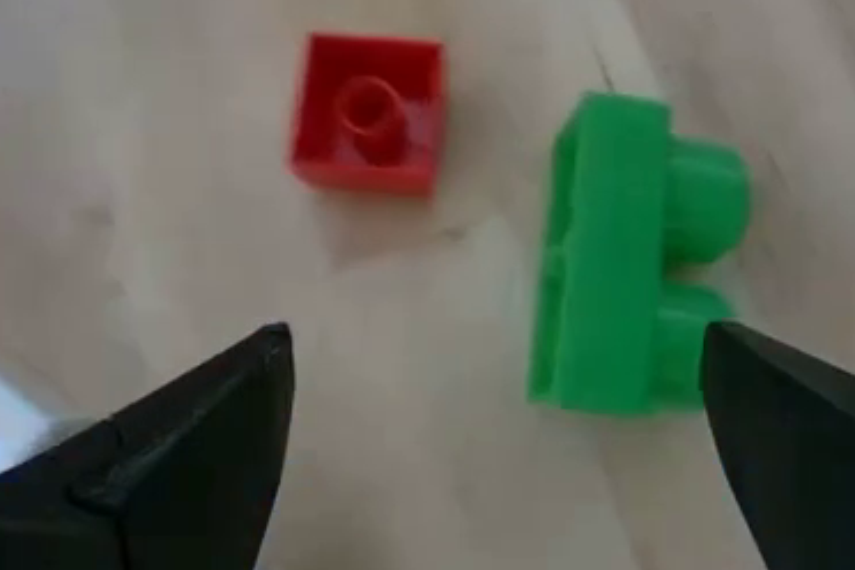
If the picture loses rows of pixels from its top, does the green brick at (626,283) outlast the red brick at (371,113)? Yes
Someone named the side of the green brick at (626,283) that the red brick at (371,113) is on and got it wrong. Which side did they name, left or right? Right
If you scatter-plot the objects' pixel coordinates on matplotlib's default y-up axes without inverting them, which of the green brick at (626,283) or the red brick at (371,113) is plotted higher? The green brick
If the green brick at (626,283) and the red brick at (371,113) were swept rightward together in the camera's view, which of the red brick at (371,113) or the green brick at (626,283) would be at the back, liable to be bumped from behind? The red brick
